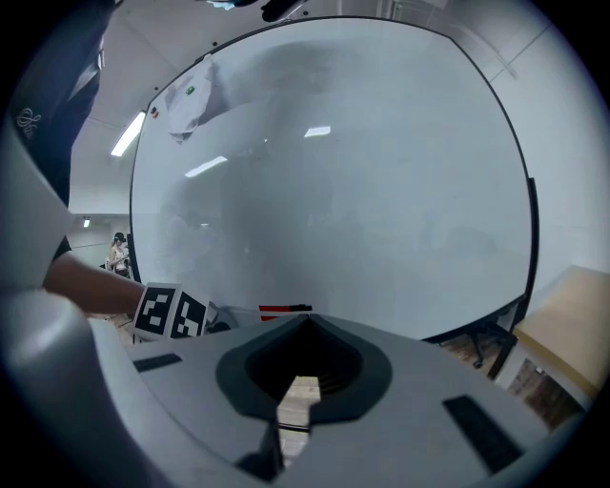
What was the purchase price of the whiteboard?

The price of the whiteboard cannot be determined from the photo.

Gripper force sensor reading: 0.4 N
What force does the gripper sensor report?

0.4 N

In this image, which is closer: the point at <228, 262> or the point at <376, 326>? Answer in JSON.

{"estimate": "point at <376, 326>"}

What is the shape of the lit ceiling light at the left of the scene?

A long, narrow rectangle

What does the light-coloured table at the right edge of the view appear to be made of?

Wood

